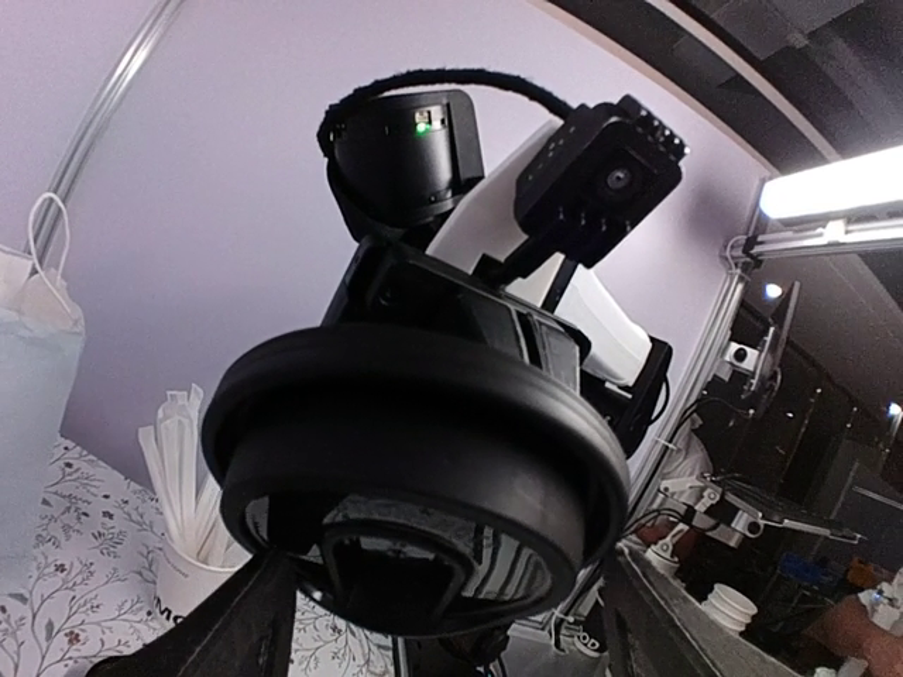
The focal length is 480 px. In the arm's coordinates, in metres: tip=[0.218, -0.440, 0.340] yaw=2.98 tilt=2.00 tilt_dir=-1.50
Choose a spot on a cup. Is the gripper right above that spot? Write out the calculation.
Cup: at (186, 581)
Where the gripper would land: (426, 612)
Offset right in the image ≈ -0.136 m
Offset up in the image ≈ 0.257 m
Image right, in the arm's axes = (cos(yaw), sin(yaw)) = (cos(2.98), sin(2.98)) = (-0.987, 0.161)
Image up, in the arm's axes = (-sin(yaw), cos(yaw)) = (-0.161, -0.987)
Move = offset right · image right + offset up · image up = -0.136 · (-0.987, 0.161) + 0.257 · (-0.161, -0.987) = (0.093, -0.276) m
Goal = tip + move = (0.218, -0.440) + (0.093, -0.276) = (0.311, -0.716) m
Distance to move = √(0.093² + (-0.276)²) = 0.291 m
Lined up (within 0.02 m)? 0.291 ≥ 0.02, so no
